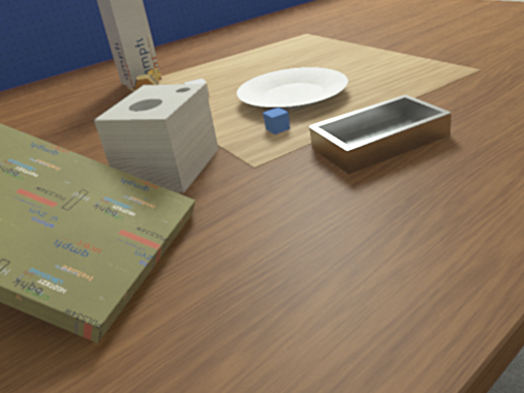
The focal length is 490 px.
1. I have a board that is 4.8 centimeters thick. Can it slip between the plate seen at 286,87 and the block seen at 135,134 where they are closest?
Yes
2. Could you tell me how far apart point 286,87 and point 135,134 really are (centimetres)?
27.9
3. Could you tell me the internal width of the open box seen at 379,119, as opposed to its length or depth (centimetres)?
6.0
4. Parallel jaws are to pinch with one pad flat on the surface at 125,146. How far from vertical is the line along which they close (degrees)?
90
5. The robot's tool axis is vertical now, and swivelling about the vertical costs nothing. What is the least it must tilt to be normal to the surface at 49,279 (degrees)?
23
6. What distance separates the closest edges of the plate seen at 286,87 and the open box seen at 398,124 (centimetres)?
7.5
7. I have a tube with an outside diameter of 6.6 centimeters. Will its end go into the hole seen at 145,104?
No
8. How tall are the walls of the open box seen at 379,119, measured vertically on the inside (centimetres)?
2.1
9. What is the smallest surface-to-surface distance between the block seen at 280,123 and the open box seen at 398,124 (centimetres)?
5.7
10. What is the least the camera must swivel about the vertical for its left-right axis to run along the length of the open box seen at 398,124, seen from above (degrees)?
25
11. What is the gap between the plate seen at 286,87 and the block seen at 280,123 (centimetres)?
1.5
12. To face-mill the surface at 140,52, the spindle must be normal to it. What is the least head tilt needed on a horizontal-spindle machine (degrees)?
0
